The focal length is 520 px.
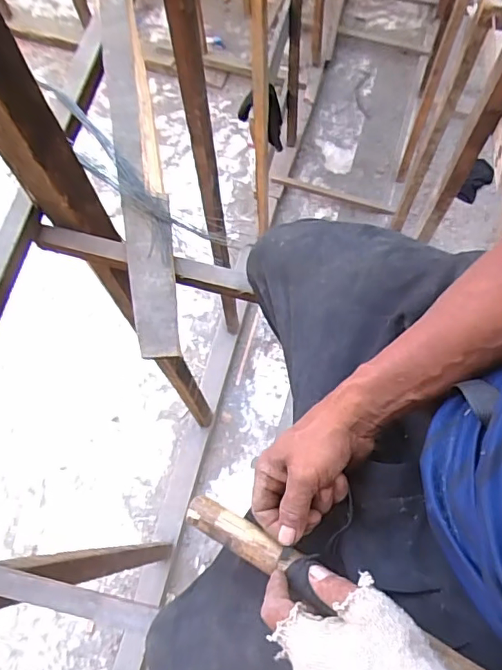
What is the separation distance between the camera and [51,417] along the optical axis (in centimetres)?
264.1

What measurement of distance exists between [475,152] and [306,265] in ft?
2.428

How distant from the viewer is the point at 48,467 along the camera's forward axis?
2.525 meters

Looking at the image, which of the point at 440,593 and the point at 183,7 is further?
the point at 183,7

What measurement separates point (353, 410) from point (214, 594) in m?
0.241

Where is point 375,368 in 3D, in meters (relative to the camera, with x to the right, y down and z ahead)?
(0.100, 0.028, 0.406)

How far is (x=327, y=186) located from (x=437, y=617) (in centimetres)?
268.7

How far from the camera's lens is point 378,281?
0.522 meters

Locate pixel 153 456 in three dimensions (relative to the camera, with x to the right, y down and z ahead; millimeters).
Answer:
(-463, 586, 2442)

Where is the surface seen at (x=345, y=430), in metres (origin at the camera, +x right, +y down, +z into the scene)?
(0.076, 0.077, 0.403)

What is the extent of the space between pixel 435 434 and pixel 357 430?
0.062 metres

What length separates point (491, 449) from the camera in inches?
13.00

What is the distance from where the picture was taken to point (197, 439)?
2.429 metres

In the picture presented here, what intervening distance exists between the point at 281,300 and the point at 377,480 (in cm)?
24.8

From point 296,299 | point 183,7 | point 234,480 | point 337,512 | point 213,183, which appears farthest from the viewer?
point 234,480

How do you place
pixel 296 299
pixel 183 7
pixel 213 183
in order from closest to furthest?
pixel 296 299
pixel 183 7
pixel 213 183

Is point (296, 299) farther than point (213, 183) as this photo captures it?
No

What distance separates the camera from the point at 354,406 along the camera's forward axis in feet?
1.333

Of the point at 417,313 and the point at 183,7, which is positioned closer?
the point at 417,313

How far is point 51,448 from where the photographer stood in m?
2.575

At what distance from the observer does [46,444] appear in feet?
8.503

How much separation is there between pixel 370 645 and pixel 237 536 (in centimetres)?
15.0

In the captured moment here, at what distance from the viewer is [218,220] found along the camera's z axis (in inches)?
61.65
